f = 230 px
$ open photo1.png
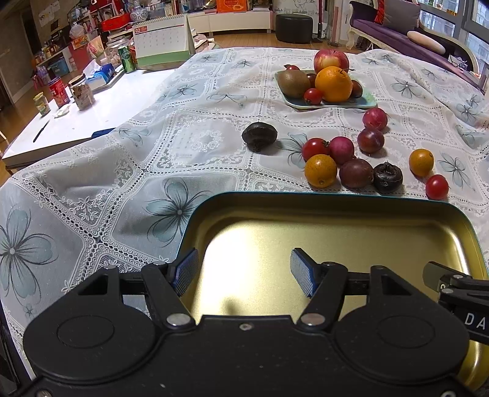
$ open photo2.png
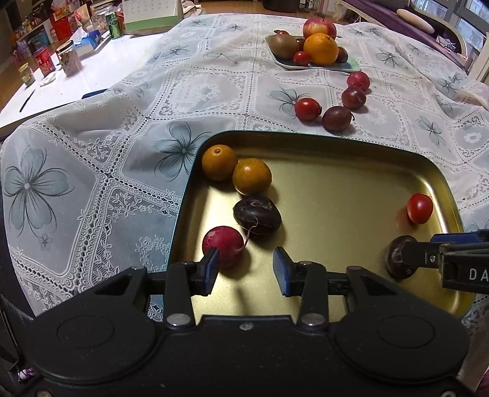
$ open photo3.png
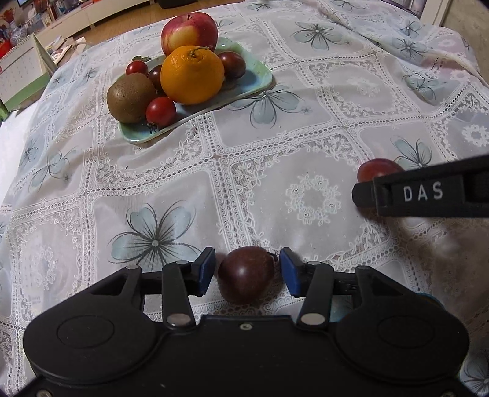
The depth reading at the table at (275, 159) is 7.9 inches.
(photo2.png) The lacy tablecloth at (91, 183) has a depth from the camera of 6.8 inches.
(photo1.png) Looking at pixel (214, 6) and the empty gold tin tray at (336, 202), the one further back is pixel (214, 6).
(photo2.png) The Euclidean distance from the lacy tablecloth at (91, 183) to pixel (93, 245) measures 2.5 inches.
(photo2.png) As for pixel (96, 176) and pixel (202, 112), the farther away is pixel (202, 112).
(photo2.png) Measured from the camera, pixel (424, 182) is 9.7 inches away.
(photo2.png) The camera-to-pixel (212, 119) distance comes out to 10.5 inches.
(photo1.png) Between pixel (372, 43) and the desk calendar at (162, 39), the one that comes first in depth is the desk calendar at (162, 39).
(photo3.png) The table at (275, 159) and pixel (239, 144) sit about 1.5 inches from each other.
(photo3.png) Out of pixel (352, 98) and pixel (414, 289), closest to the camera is pixel (414, 289).
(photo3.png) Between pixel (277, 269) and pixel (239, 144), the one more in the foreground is pixel (277, 269).
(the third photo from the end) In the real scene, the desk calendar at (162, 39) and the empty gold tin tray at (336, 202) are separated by 36.9 inches, point to point.
